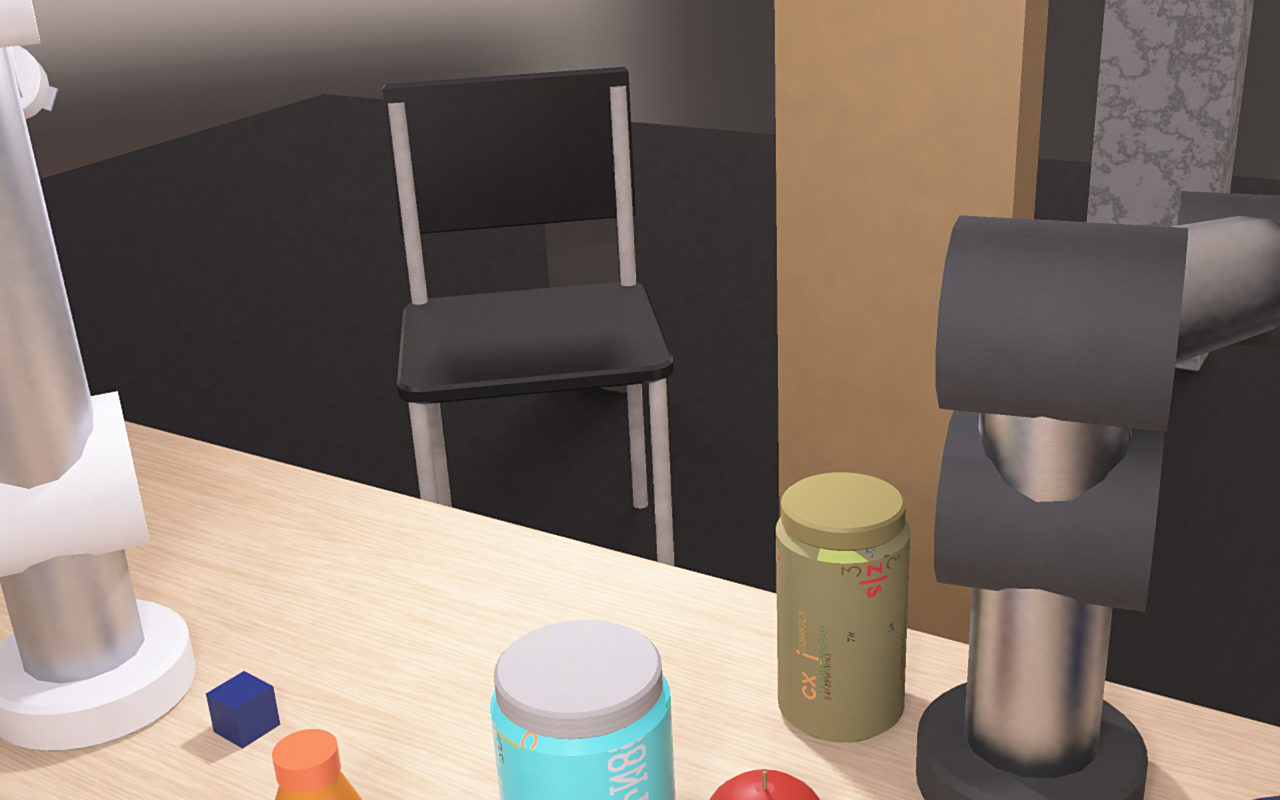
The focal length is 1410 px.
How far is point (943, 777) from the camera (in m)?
0.772
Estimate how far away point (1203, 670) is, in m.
2.188
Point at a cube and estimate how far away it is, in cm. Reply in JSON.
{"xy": [243, 709], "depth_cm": 86.9}
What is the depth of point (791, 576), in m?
0.818
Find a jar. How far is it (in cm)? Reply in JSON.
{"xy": [582, 715], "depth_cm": 64.1}
